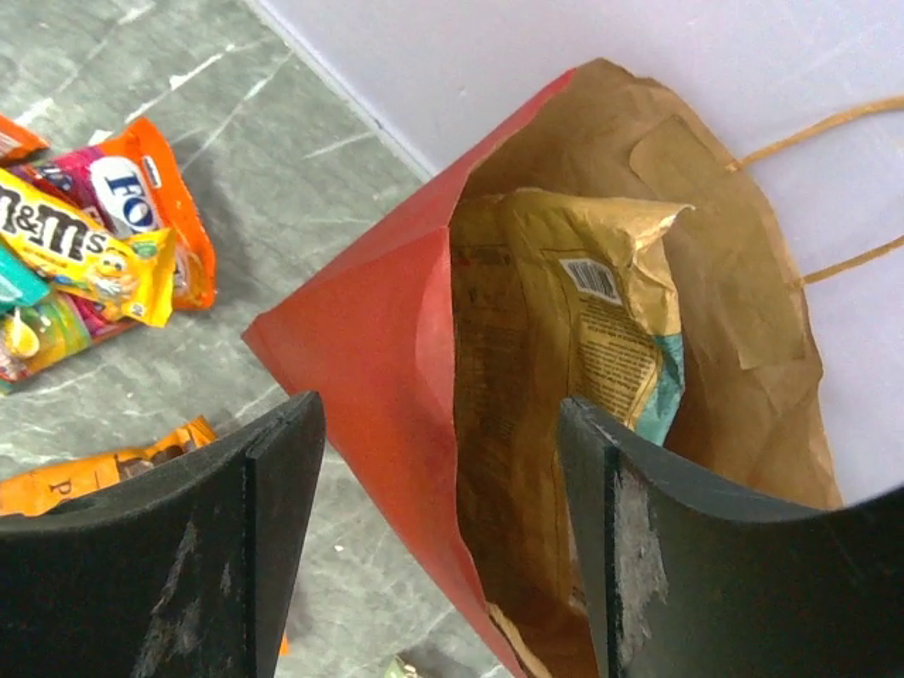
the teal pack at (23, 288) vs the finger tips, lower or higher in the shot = higher
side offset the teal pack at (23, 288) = 26 cm to the left
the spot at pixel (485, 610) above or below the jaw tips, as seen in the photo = below
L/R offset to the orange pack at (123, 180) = 22 cm to the left
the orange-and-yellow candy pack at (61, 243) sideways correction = 24 cm to the left
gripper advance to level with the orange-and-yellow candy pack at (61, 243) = 17 cm
